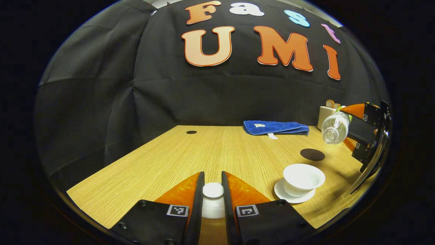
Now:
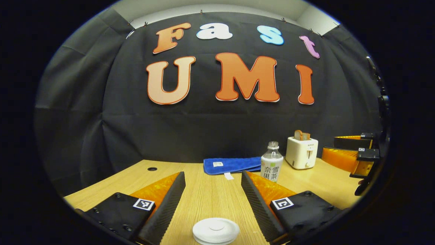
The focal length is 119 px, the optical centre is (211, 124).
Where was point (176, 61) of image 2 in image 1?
[214, 30]
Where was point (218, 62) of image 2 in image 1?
[257, 32]
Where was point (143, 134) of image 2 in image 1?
[181, 98]
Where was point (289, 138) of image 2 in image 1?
[321, 107]
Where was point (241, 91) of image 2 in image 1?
[280, 58]
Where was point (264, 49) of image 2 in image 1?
[294, 28]
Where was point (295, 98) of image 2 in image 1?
[325, 72]
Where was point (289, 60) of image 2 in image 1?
[317, 40]
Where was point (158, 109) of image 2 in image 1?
[197, 71]
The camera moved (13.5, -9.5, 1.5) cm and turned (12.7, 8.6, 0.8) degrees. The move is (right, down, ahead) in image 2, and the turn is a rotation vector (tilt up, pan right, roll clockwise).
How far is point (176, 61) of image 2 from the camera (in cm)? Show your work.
Same point in image 1: (214, 30)
Lens distortion: too large to triangulate
Depth by eye ≈ 61.5 cm
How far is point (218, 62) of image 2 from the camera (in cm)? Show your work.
Same point in image 1: (257, 32)
Lens distortion: too large to triangulate
Depth by eye ≈ 60.4 cm
